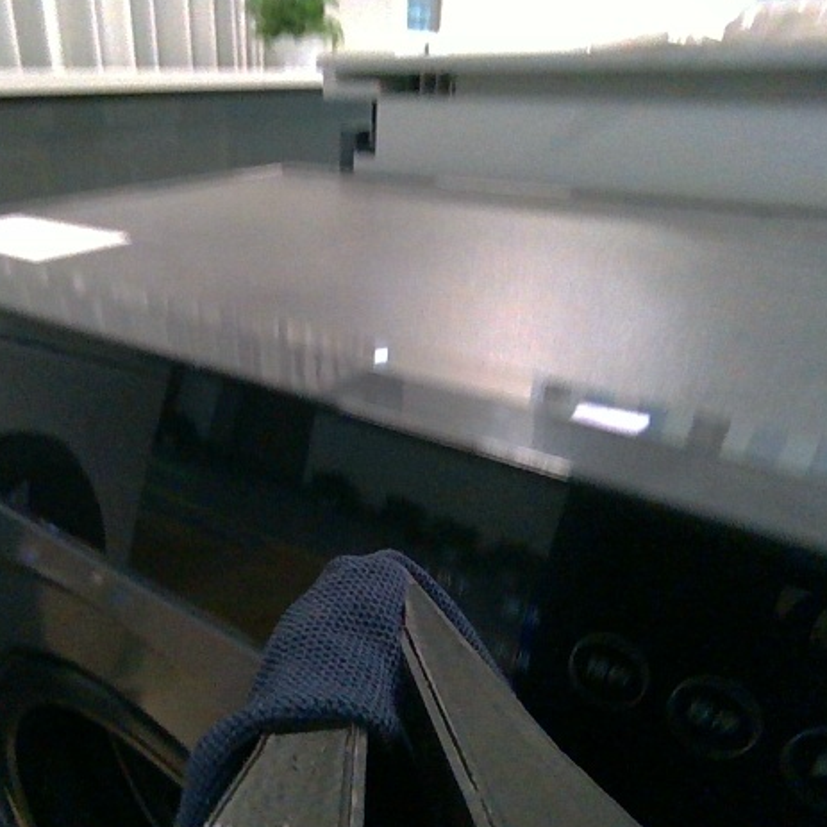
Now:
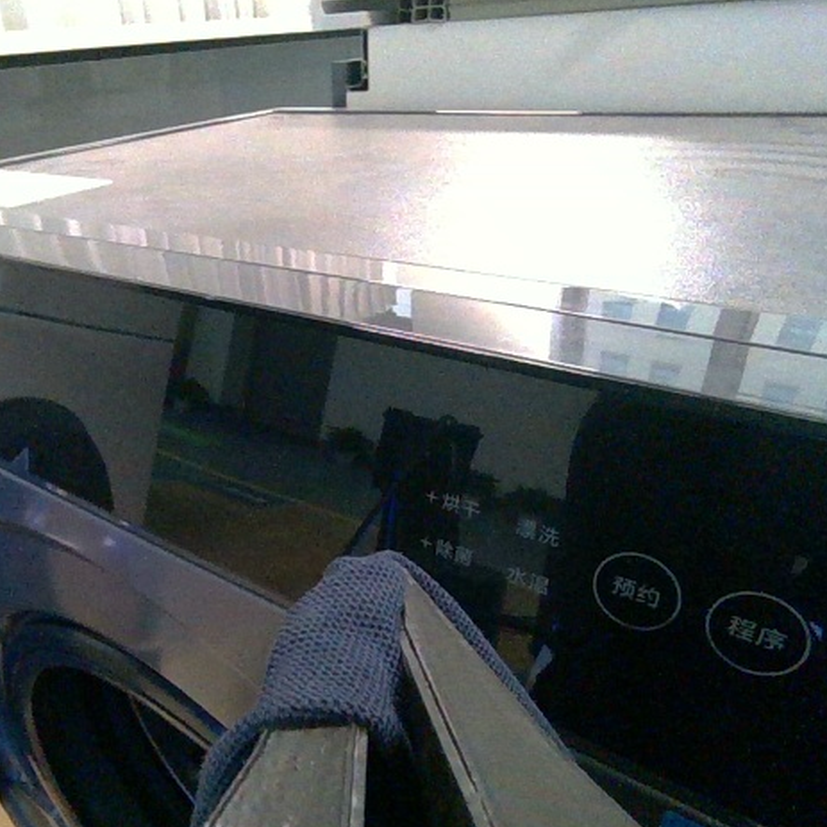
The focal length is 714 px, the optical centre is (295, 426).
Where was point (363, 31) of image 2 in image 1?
[372, 99]
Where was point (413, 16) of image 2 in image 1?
[421, 86]
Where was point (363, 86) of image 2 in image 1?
[370, 154]
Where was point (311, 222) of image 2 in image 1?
[314, 295]
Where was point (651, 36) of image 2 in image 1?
[640, 126]
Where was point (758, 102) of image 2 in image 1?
[738, 194]
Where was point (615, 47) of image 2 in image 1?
[607, 134]
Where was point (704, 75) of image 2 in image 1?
[689, 166]
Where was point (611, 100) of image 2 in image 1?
[602, 182]
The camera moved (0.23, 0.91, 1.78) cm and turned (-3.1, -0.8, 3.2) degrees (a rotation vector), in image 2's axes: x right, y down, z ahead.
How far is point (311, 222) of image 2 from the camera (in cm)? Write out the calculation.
In image 1: (314, 295)
Lens distortion: small
Without the rotation = (314, 295) rotated by (3.1, 0.8, -3.2) degrees = (316, 253)
Shift in y = 253 - 222 = 31 px
Pixels from centre = 253 - 426 = -173 px
Depth = (focal length * move down - pixels from centre * move ahead) / shift = (714 * 0.91 - (-173) * 1.78) / 31 = (649.74 - (-307.94)) / 31 = 957.68 / 31 = 30.9 cm
